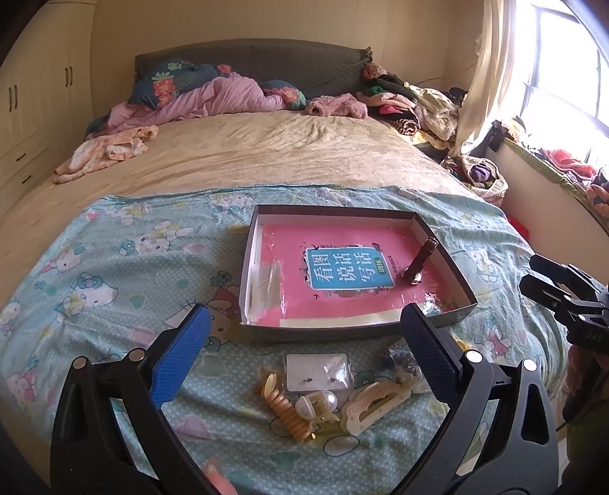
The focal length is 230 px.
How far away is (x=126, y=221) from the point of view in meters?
0.37

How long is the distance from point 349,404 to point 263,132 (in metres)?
0.96

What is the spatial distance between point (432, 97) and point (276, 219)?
1.94m

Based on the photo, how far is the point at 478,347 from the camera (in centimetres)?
24.0

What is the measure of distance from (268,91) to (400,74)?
57.78 inches

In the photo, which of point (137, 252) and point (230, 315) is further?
point (137, 252)

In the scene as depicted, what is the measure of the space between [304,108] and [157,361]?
1.63 metres

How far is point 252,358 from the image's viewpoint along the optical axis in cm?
21.8

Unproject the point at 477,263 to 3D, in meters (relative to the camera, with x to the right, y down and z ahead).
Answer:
(0.339, 0.040, 0.366)

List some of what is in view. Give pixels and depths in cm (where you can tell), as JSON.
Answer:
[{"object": "bagged earring card", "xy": [318, 371], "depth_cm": 21.2}, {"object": "shallow grey box", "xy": [263, 213], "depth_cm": 38.9}, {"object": "amber spiral hair tie", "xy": [286, 413]}]

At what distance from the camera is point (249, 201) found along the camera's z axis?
456mm

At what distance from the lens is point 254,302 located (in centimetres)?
26.3

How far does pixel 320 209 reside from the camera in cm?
39.8

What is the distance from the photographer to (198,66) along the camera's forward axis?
1.10m

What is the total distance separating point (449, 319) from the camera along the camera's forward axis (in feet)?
0.83

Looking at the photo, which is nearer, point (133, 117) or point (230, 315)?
point (230, 315)

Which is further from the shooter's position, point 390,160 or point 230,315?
point 390,160

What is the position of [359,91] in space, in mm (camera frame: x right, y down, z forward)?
(493, -1335, 1724)
